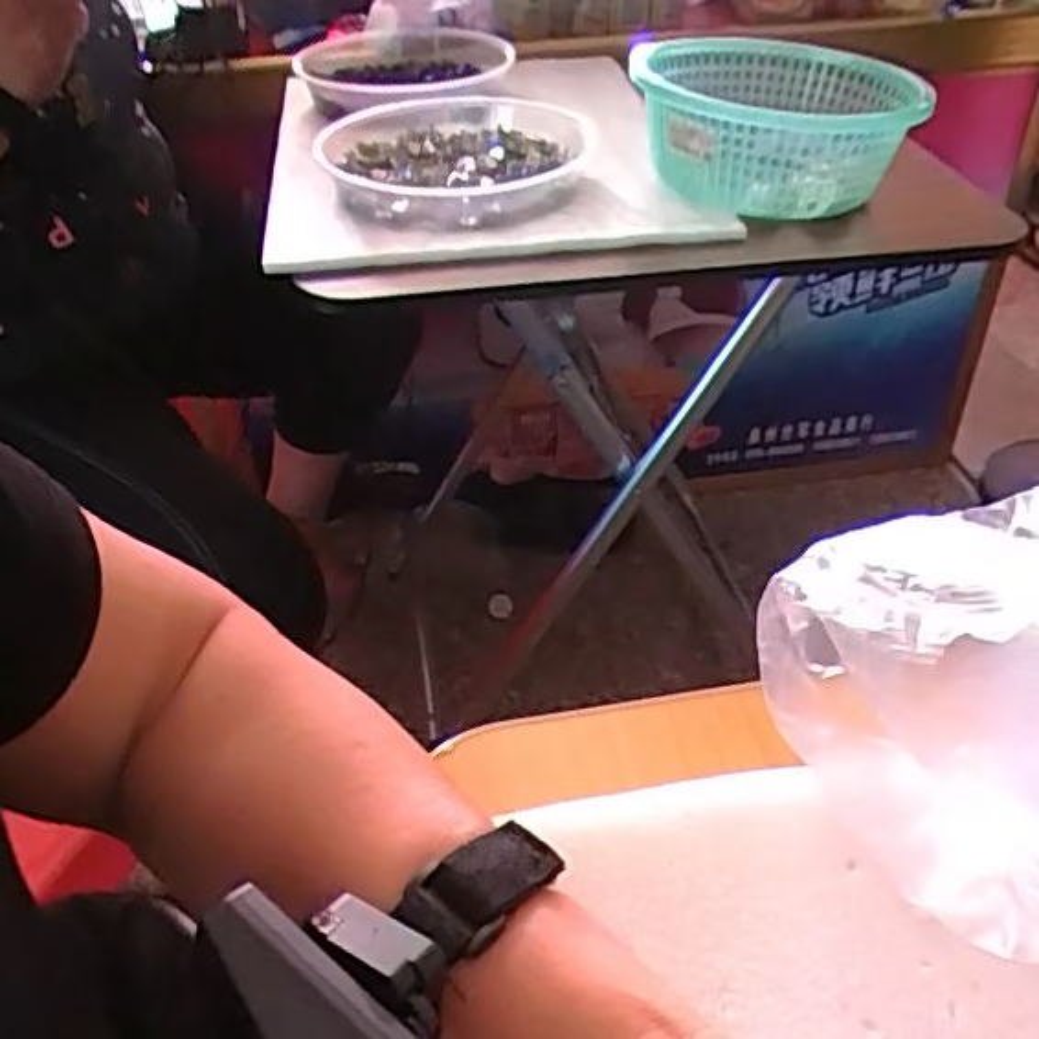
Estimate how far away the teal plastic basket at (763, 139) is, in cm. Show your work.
Edges: (627, 74), (937, 99)
Real size ≈ 26.1 cm
Apparent size = √((937 - 627)² + (99 - 74)²) = 311 px
Focal length ≈ 1030 px
Distance from the camera = focal length × real size / apparent size = 1030 × 26.1 / 311 = 86.4 cm
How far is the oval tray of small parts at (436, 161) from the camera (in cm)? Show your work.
Edges: (315, 161), (595, 143)
Real size ≈ 24.6 cm
Apparent size = √((595 - 315)² + (161 - 143)²) = 281 px
Distance from the camera = focal length × real size / apparent size = 1030 × 24.6 / 281 = 90.2 cm
